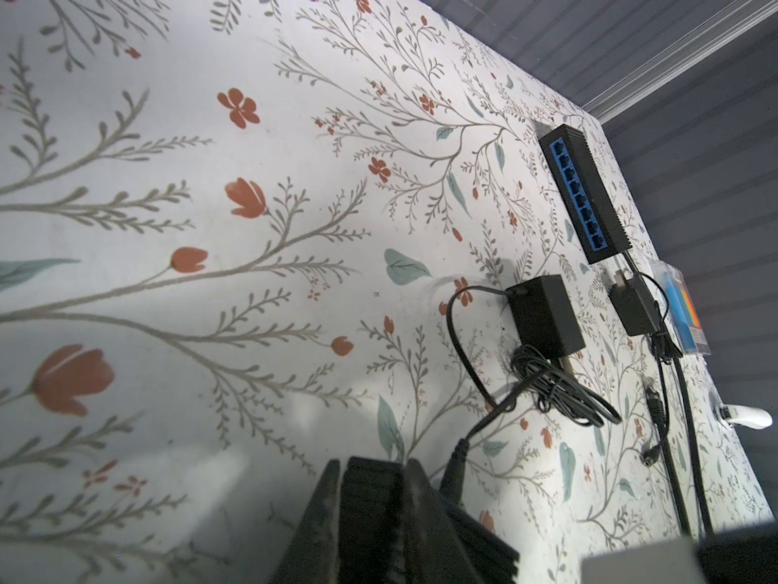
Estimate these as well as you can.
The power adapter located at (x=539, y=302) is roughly 4.0 centimeters across.
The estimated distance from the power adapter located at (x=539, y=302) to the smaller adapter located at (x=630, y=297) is 21.1 centimeters.
